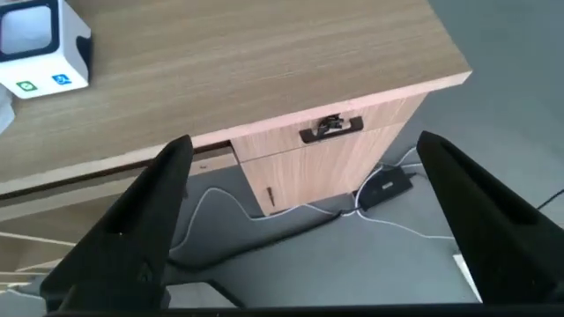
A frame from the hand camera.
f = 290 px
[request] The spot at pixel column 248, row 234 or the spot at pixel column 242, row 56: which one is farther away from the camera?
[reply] The spot at pixel column 248, row 234
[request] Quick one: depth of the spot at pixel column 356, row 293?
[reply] About 940 mm
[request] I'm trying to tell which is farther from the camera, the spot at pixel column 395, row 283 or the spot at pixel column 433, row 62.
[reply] The spot at pixel column 395, row 283
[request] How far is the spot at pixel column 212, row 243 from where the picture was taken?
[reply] About 989 mm
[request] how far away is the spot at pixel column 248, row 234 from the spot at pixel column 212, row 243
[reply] About 127 mm
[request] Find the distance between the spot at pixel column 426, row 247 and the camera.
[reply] About 985 mm
